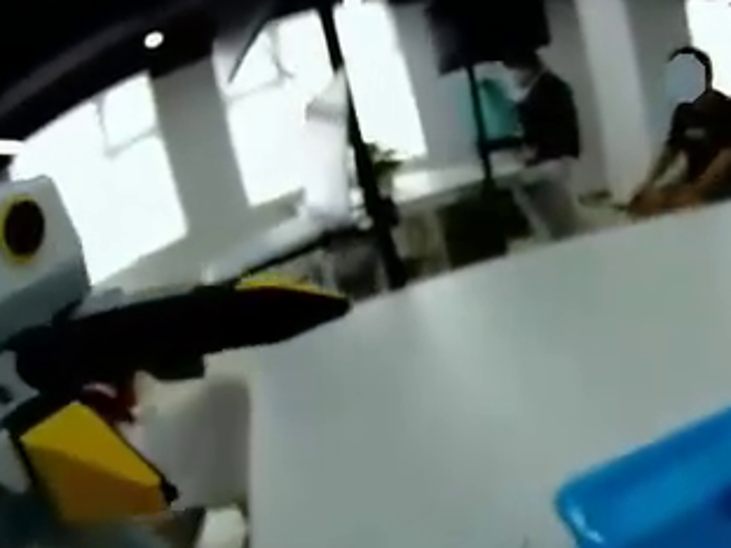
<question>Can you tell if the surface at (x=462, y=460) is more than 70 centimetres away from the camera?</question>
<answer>no</answer>
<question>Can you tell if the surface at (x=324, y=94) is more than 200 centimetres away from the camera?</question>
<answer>no</answer>
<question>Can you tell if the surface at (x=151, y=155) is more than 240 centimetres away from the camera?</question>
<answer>yes</answer>
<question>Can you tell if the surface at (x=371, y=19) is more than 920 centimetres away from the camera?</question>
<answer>no</answer>
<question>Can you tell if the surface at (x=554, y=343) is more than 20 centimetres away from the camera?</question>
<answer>yes</answer>
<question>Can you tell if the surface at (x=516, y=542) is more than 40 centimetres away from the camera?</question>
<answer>no</answer>
